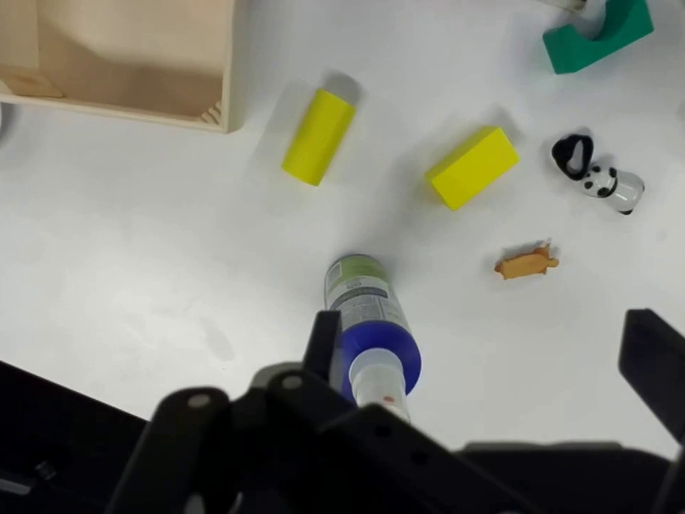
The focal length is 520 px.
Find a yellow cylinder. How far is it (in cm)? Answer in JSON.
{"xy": [317, 137], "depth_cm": 34.1}
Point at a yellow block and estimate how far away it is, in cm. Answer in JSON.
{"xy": [474, 167], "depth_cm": 35.8}
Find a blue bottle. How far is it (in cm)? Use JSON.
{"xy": [375, 335], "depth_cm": 25.9}
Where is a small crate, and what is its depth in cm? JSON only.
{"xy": [131, 53], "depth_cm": 33.6}
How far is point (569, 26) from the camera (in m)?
0.341
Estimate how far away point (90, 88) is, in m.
0.337
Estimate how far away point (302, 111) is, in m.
0.360
